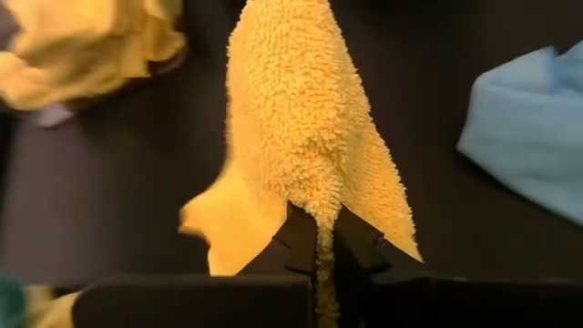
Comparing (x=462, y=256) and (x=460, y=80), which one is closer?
(x=462, y=256)

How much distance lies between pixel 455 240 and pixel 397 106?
0.113m

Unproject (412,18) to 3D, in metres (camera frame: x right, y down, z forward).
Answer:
(0.111, -0.139, 0.274)

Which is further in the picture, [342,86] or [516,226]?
[516,226]

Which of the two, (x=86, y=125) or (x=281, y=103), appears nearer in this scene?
(x=281, y=103)

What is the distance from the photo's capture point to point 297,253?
66 millimetres

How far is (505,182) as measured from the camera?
0.192 metres

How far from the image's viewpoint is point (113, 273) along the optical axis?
263 millimetres

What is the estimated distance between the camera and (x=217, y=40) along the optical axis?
34.2 centimetres

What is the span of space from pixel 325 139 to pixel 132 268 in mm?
246

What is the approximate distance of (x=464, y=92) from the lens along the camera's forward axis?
0.232m

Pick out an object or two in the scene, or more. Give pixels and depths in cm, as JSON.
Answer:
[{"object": "yellow towel", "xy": [321, 217], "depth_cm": 8.9}]

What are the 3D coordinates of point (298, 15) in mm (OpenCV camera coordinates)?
(1, -49, 94)

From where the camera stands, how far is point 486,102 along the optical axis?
0.616ft

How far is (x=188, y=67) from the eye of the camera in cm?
33.9

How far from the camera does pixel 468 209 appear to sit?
0.199 metres

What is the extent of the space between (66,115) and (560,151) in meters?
0.487

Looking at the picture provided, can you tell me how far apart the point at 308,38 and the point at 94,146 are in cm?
33.6
